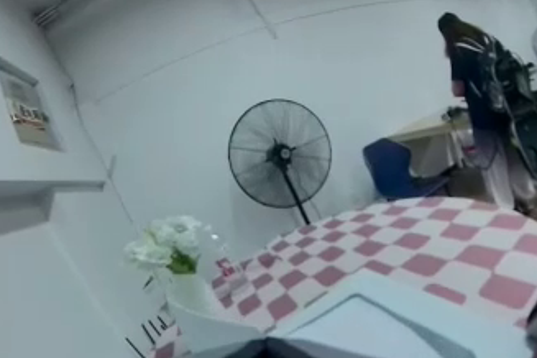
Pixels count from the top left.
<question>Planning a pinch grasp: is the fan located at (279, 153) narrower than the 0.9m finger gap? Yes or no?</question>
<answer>Yes</answer>
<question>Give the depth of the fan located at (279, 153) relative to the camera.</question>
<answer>~1.66m</answer>
